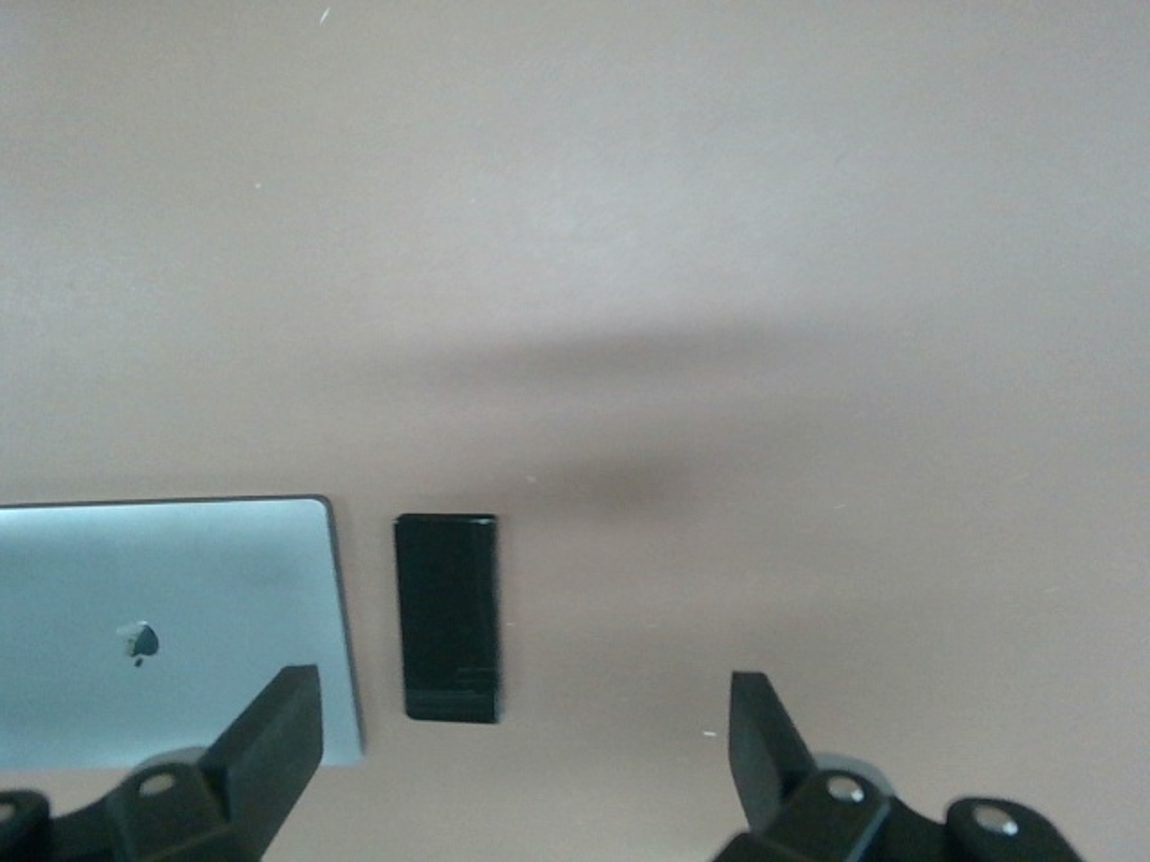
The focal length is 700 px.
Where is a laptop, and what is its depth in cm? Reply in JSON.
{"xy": [173, 631], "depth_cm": 50.9}
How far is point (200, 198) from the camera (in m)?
0.449
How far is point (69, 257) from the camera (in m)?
0.462
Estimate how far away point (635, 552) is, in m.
0.485
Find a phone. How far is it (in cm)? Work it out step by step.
Pixel: (446, 616)
Opposite edges: (400, 620), (499, 617)
Apparent size = sqrt((499 - 400)^2 + (620 - 617)^2) = 99 px
Physical size ≈ 7.2 cm
Distance from the camera = focal length * physical size / apparent size = 700 * 7.2 / 99 = 50.9 cm
